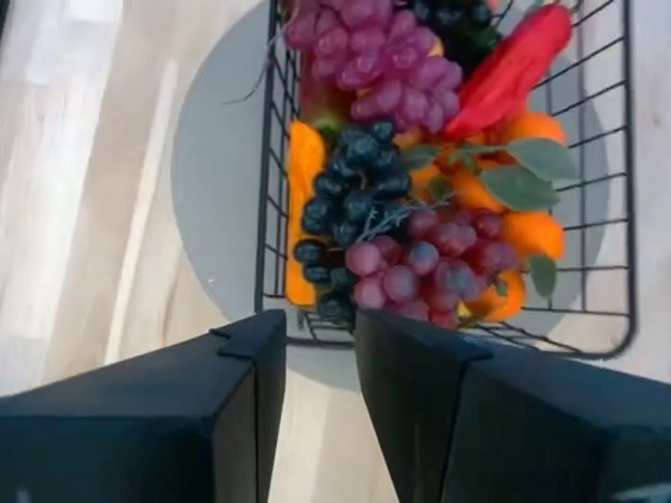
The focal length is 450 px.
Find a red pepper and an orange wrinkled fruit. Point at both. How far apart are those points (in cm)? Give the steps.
Red pepper: at (494, 92), depth ≈ 30.9 cm
Orange wrinkled fruit: at (534, 231), depth ≈ 29.6 cm
Gap across the image ≈ 9.8 cm
Depth gap = 30.9 − 29.6 = 1.3 cm
Distance = √(gap across the image² + depth gap²) = √(9.8² + 1.3²) = 9.9 cm
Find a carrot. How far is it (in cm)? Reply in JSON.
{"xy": [308, 144], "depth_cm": 29.5}
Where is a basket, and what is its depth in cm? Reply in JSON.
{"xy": [593, 228], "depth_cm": 39.0}
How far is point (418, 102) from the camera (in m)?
0.268
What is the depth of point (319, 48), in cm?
26.5
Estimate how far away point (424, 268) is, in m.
0.238
